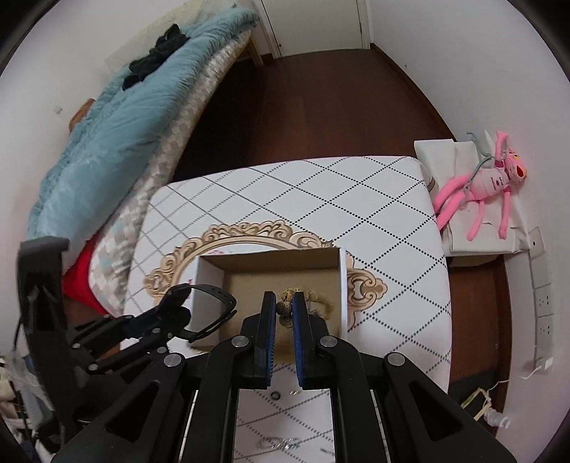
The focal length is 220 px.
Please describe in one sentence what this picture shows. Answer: A black robotic gripper is positioned above an open box resting on a patterned cloth in a room with a dark brown floor, with a bed on the left and a pink stuffed toy on the right.
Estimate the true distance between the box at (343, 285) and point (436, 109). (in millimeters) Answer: Around 1215 millimetres, point to point.
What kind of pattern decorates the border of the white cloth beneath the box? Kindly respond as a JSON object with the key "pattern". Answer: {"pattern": "scrolling, swirl-like motifs"}
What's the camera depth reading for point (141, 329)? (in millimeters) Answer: Roughly 153 millimetres from the viewpoint.
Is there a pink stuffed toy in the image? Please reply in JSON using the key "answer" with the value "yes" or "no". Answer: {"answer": "yes"}
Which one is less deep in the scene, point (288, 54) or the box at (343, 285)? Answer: That would be the box at (343, 285).
